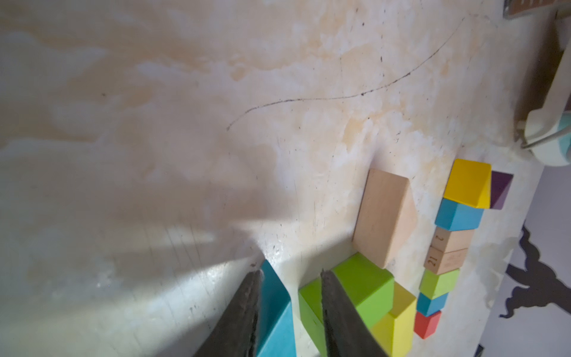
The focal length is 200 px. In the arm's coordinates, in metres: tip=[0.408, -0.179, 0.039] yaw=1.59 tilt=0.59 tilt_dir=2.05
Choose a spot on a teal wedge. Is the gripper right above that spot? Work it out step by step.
Teal wedge: pixel (275, 308)
Spot straight below the gripper: (276, 269)
Gap right in the picture ≈ -0.006 m
Gap up in the picture ≈ -0.009 m
Picture right, in the arm's axes = (cos(yaw), sin(yaw)) = (cos(1.59), sin(1.59)) = (-0.019, 1.000)
Picture up, in the arm's axes = (-sin(yaw), cos(yaw)) = (-1.000, -0.019)
Move = gap right × picture right + gap up × picture up = -0.006 × (-0.019, 1.000) + (-0.009) × (-1.000, -0.019) = (0.009, -0.006) m
New position = tip + move = (0.408, -0.179) + (0.009, -0.006) = (0.417, -0.185) m
Length of the move = √(0.009² + (-0.006)²) = 0.011 m
Lined up (within 0.02 m)? 0.011 < 0.02, so yes
